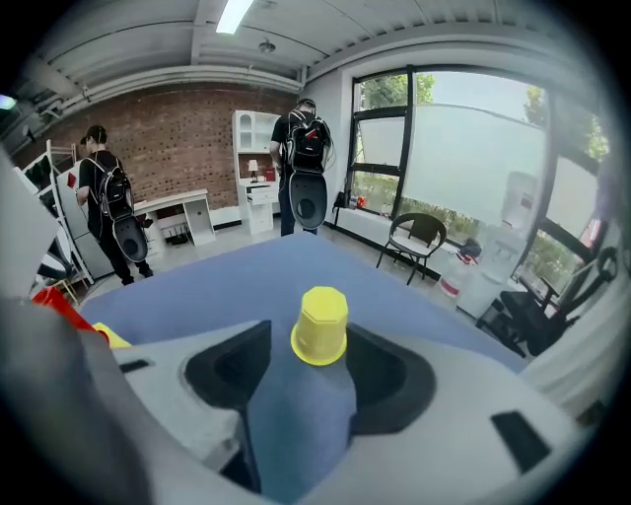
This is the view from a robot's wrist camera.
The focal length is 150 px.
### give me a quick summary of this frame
A fisheye view of a gripper around an upside-down yellow cup on a blue-grey surface, with two people wearing backpacks standing in a room with a brick wall and large windows.

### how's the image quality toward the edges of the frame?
Dark vignetting, blurry and fisheye-distorted.

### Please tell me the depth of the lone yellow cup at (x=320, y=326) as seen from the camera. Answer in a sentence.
Its depth is about 13.3 centimetres.

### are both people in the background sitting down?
No, both are standing.

